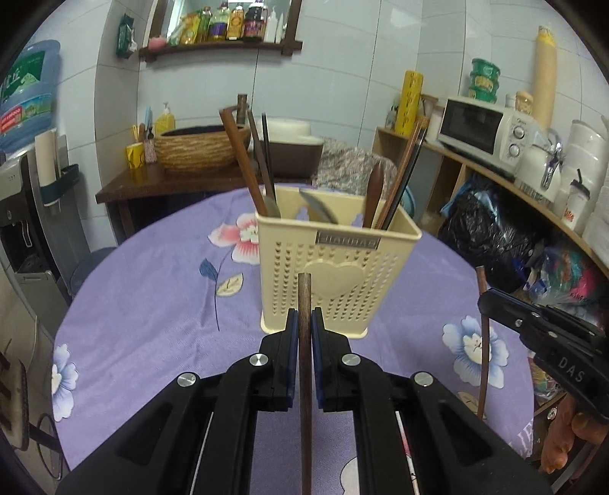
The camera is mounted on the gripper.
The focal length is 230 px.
Prompt: For this image, determine the depth of the spot at column 231, row 179. [mm]
Response: 683 mm

Prompt: closer to camera: the spot at column 288, row 293 or the spot at column 221, row 209?
Response: The spot at column 288, row 293

Prompt: What's the distance from my viewpoint to the spot at column 351, row 303, in mm?
Response: 235 mm

Prompt: How far is the spot at column 351, row 303 to the spot at column 288, row 293, in mm?
Response: 66 mm

Prompt: Range to the spot at column 472, row 215, in mm?
Response: 611 mm

